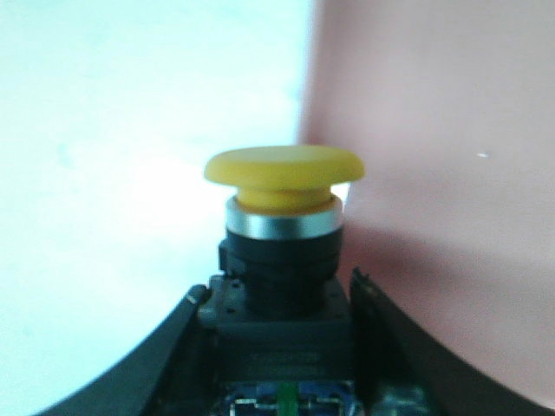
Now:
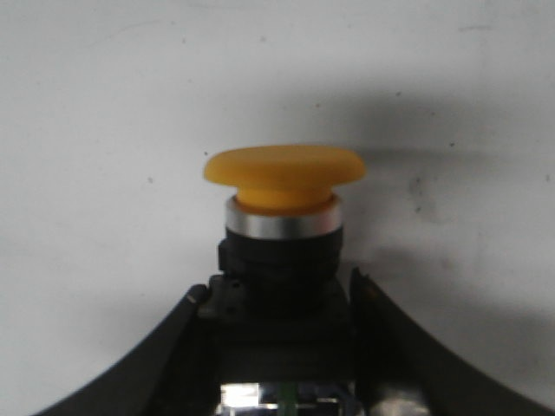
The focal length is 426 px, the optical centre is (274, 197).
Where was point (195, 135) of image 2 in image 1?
out of view
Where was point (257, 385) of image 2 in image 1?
moved
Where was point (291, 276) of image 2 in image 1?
moved
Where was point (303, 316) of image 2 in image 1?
moved
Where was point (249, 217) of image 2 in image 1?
moved
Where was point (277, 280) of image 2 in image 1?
moved
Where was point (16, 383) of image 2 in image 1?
out of view
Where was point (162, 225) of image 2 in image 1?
out of view
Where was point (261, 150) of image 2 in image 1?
moved
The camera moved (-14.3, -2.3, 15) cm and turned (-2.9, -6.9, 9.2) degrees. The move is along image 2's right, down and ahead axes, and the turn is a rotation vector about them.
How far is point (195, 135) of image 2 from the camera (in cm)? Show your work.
Same point in image 1: out of view, so can't triangulate
Estimated depth ~ 14.8 cm
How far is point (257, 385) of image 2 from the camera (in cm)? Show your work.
Same point in image 1: it moved, so can't triangulate
Estimated depth ~ 9.9 cm
